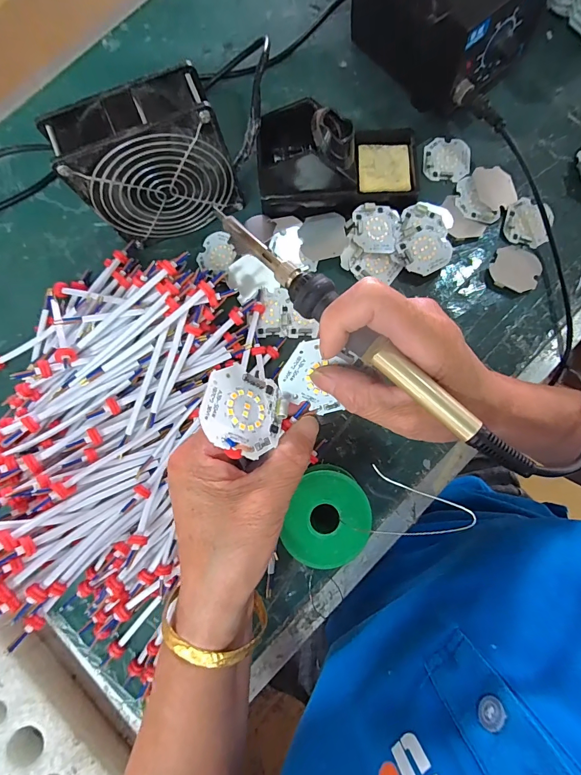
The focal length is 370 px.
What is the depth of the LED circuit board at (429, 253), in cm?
35.3
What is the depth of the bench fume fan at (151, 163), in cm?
30.4
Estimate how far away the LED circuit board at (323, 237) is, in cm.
35.8
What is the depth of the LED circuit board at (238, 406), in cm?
19.4
